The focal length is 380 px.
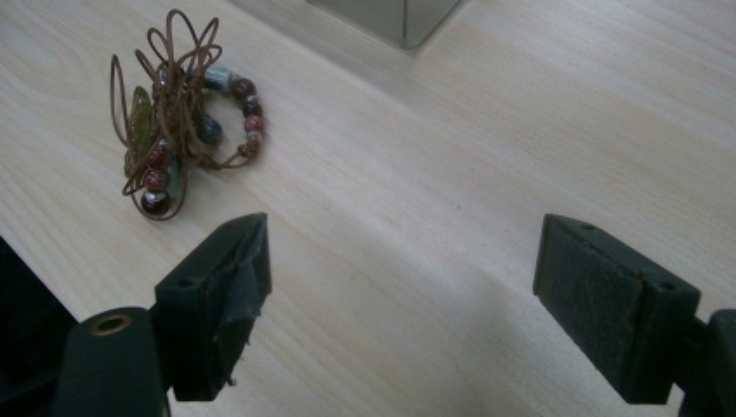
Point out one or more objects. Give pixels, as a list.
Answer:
- bracelet (177, 122)

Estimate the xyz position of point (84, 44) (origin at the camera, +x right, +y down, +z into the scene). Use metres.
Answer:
(-0.138, -0.080, 0.182)

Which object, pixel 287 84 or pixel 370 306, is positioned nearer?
pixel 370 306

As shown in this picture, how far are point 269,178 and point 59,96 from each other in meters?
0.113

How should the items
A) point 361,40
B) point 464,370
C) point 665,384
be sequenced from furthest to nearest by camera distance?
point 361,40, point 464,370, point 665,384

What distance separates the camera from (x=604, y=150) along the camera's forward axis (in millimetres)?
139

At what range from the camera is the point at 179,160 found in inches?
5.38

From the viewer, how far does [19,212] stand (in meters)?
0.150

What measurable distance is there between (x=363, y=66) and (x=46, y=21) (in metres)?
0.167

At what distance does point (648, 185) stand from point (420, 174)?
8.0cm

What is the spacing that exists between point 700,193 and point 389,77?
0.121m

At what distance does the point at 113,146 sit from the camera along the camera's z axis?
0.158m

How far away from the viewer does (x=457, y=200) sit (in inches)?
5.37

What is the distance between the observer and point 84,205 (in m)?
0.149

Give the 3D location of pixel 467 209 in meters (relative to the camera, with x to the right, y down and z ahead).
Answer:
(0.036, 0.000, 0.135)

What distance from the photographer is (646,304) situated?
0.208ft

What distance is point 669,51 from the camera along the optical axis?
15.3 centimetres

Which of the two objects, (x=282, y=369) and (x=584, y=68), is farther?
(x=584, y=68)
